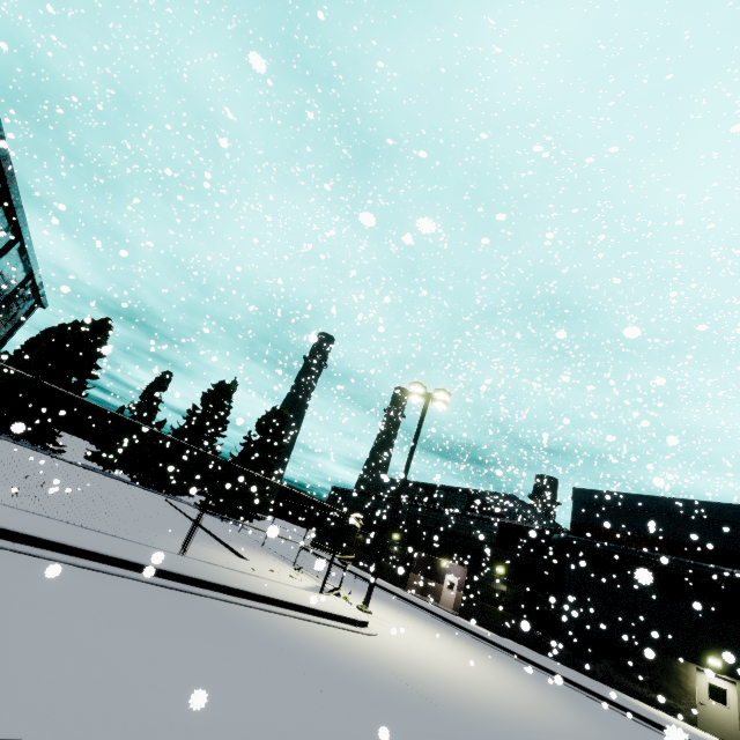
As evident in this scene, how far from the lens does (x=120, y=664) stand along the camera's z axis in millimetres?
4746

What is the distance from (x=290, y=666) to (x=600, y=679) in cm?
2394

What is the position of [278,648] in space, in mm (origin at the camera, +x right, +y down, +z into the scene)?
(-1861, 5631, 7492)

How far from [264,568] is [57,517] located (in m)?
7.54

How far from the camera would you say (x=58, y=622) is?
5.18 metres

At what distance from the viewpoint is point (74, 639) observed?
4.89 meters

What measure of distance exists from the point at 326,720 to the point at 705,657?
24130 millimetres

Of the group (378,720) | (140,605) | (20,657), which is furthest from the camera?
(140,605)

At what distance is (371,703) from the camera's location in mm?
6539

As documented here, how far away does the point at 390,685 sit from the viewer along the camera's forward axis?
7.87m

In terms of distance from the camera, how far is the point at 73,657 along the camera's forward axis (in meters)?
4.49

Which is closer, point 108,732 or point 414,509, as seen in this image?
point 108,732

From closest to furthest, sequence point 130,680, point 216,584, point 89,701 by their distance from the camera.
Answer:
point 89,701 < point 130,680 < point 216,584

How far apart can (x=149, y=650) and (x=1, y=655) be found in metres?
1.85

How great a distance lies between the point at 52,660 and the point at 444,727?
6.43m

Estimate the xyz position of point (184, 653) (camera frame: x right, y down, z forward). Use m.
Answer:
(-2.85, 4.36, 5.68)

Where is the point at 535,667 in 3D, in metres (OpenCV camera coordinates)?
(8.09, 14.51, 18.03)

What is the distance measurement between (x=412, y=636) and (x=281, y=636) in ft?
26.7

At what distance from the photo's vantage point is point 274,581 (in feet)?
42.2

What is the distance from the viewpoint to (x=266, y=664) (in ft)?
21.3

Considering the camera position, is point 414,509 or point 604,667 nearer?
point 604,667

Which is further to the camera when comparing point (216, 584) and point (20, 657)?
point (216, 584)

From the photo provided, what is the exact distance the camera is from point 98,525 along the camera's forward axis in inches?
430
